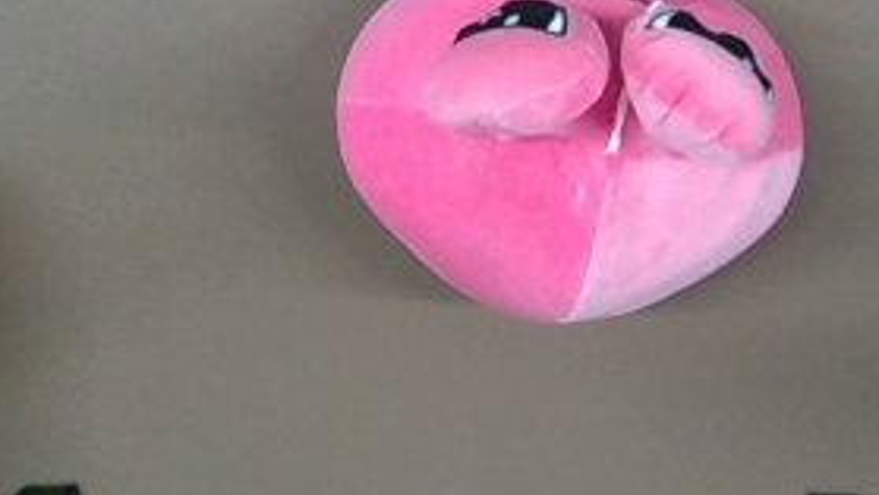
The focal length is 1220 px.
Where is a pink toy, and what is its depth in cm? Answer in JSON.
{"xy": [568, 156], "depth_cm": 41.0}
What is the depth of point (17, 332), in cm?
57.7
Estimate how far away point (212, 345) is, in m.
0.576
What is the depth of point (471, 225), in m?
0.439
